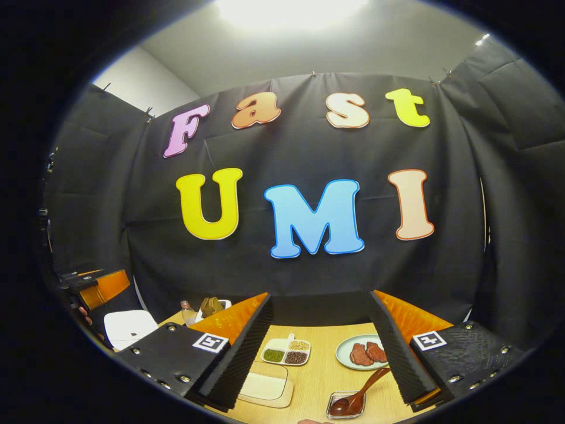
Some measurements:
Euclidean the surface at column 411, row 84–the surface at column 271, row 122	90 centimetres
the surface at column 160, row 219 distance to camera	78 centimetres
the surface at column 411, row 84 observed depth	68 centimetres
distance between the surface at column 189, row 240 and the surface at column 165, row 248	16 centimetres
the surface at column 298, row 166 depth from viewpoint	74 centimetres
